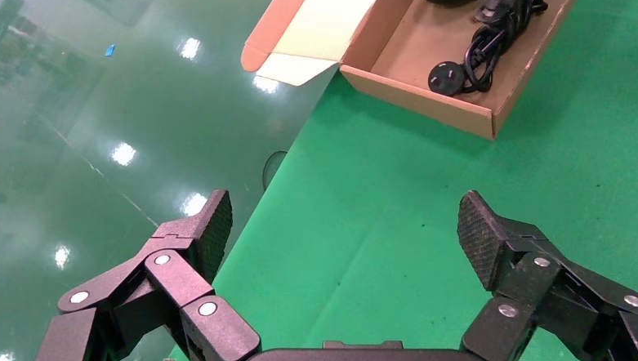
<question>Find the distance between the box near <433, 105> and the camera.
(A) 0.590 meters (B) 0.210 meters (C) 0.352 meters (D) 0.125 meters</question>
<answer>(C) 0.352 meters</answer>
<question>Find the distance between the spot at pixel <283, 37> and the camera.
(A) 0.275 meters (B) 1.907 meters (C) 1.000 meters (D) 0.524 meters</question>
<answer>(D) 0.524 meters</answer>
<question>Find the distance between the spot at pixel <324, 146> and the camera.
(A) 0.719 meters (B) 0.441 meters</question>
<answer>(B) 0.441 meters</answer>
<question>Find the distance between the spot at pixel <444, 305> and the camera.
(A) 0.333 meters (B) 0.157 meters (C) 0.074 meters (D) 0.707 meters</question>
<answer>(A) 0.333 meters</answer>
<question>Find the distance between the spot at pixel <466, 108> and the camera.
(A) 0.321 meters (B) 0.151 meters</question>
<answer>(A) 0.321 meters</answer>
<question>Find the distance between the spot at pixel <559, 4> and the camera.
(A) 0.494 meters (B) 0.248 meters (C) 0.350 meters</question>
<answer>(C) 0.350 meters</answer>
